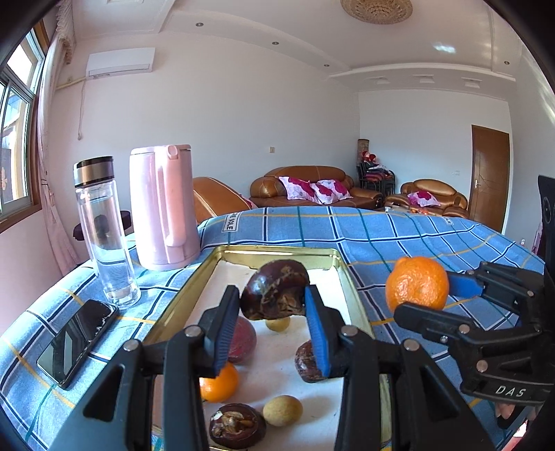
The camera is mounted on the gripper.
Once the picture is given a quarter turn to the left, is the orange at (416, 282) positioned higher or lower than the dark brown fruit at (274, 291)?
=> higher
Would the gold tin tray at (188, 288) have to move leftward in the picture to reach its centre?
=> no
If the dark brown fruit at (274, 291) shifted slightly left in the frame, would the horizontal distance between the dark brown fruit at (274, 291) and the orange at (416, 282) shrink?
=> no
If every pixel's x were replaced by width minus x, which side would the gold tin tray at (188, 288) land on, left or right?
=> right
